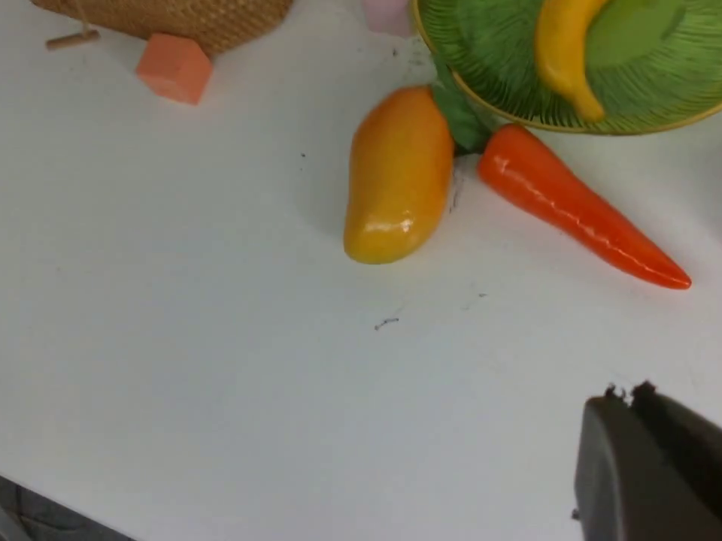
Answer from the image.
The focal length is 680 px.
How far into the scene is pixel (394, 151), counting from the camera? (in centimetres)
41.3 centimetres
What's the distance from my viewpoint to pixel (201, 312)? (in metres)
0.470 metres
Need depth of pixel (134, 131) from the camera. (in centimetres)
52.9 centimetres
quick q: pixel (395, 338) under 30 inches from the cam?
yep
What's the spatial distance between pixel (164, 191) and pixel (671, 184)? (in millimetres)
347 millimetres
